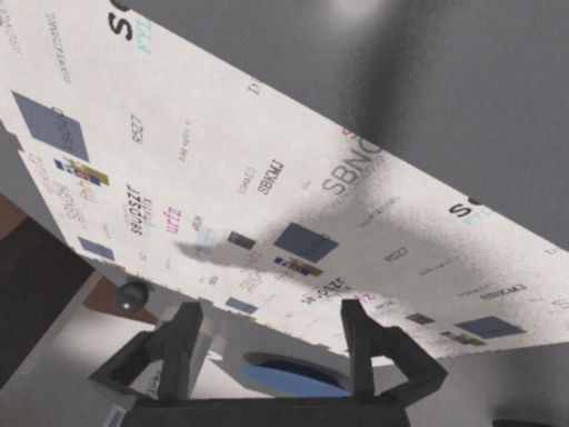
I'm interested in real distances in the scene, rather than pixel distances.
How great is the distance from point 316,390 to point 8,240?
1593 mm

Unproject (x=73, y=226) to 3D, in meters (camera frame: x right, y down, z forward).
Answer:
(-0.145, 0.009, 0.181)

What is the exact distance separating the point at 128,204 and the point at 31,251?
149.9cm

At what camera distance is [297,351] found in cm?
29.5

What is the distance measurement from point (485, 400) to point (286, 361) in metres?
0.215

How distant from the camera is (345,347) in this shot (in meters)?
0.241

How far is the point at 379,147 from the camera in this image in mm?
82

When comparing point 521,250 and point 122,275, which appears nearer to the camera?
point 521,250

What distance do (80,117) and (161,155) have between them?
3.3 cm

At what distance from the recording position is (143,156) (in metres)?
0.111

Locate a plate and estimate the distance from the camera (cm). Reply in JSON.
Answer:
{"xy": [292, 383], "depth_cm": 41.6}

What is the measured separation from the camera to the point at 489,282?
0.394ft

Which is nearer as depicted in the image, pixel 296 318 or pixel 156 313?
pixel 296 318

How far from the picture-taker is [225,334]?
12.25 inches

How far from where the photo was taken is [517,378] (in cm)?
20.0

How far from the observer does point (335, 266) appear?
0.141m

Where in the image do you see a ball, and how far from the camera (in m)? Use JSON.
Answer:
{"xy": [131, 297], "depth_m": 0.222}

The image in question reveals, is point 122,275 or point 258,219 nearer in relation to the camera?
point 258,219

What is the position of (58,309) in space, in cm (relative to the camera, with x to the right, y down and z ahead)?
(-114.4, 48.6, 133.3)
